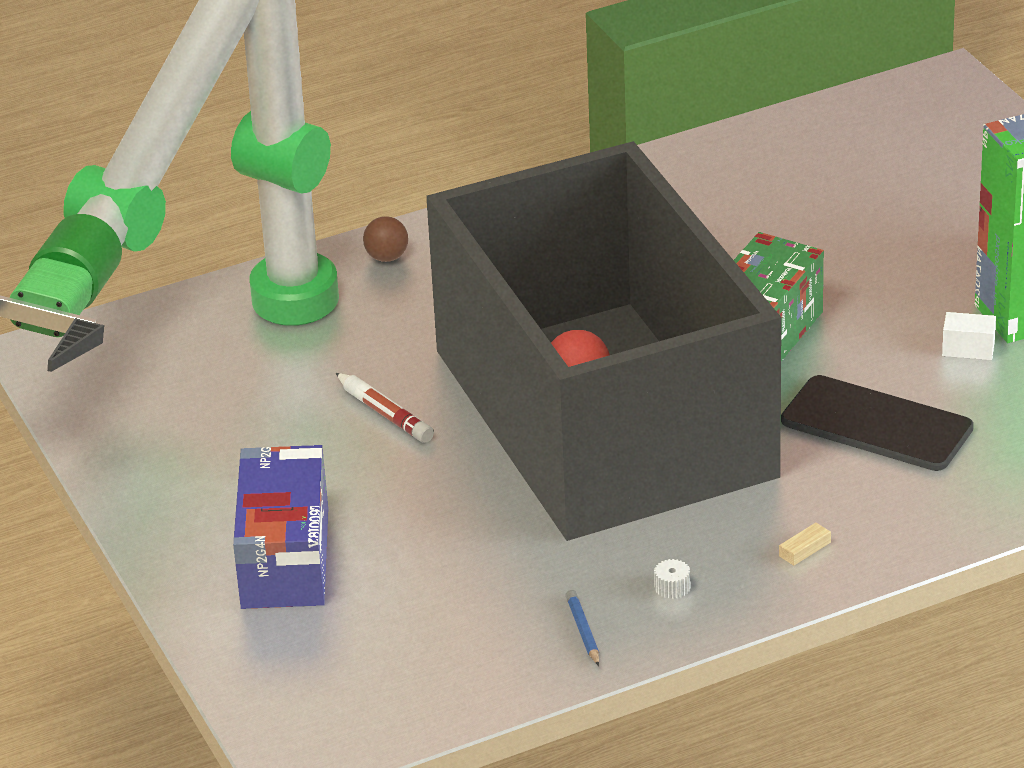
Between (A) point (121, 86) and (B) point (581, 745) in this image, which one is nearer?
(B) point (581, 745)

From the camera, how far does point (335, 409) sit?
3.018 meters

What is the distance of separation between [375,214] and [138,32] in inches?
24.13

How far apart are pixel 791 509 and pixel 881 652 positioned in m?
0.934

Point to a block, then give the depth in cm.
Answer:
(804, 543), 282.2 cm

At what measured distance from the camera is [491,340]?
2.909 m

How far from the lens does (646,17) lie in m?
4.357

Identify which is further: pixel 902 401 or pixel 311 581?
pixel 902 401

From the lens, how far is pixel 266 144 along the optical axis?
3.023m

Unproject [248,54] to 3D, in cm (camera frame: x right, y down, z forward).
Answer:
(-23.2, -29.0, 297.9)

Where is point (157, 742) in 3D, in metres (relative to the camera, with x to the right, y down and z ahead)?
(-0.388, 0.392, 3.707)

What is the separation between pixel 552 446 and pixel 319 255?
0.427 m

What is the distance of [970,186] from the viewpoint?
3260mm

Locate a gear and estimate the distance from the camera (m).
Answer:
(672, 578), 2.784 m

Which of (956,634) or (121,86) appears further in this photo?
(121,86)

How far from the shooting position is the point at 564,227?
3043 mm

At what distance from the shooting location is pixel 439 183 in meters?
4.572

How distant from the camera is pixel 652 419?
2.819 meters

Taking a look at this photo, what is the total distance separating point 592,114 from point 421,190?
10.45 inches
